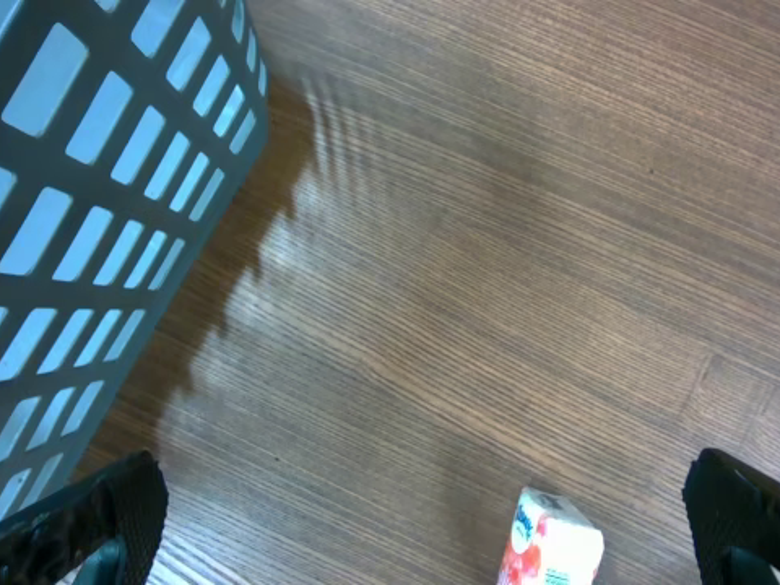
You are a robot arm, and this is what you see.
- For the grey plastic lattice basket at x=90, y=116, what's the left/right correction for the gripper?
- left by 9.2 cm
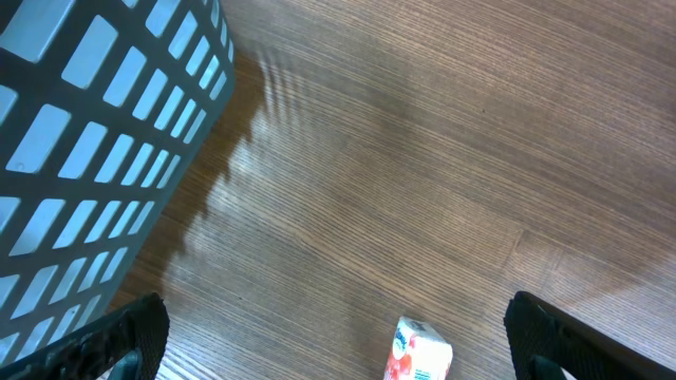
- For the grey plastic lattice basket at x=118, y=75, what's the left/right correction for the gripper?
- left by 9.2 cm
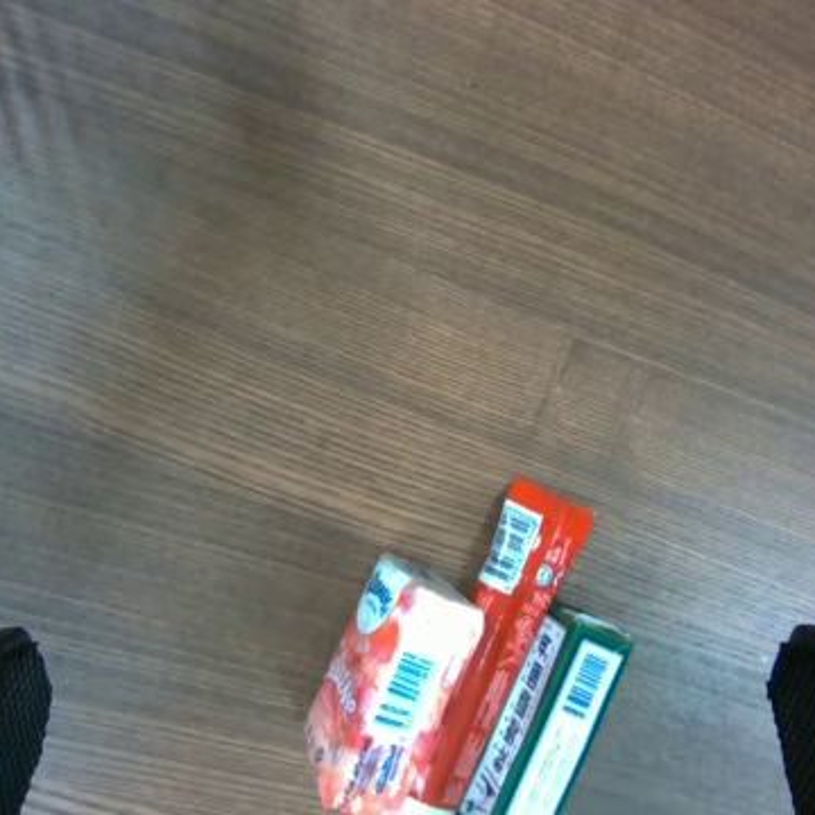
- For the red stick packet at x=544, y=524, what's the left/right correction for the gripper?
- right by 5.0 cm
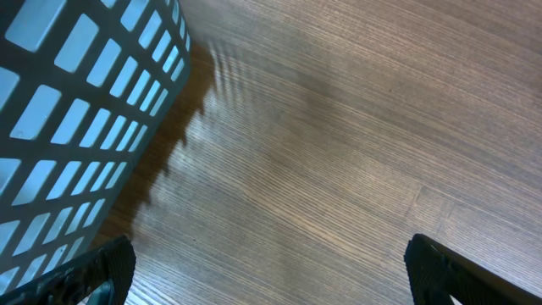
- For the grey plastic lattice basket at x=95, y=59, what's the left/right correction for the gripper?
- left by 9.0 cm
